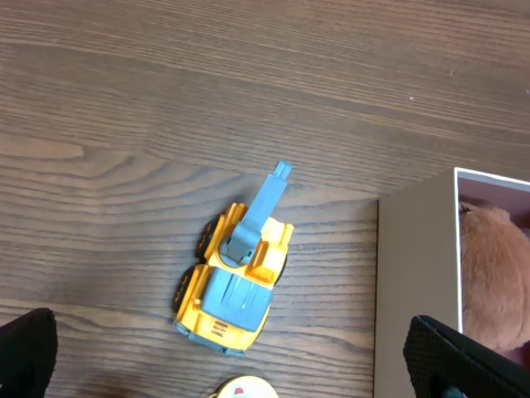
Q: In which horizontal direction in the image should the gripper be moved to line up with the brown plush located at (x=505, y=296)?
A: Right
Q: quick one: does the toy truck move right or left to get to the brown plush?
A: Right
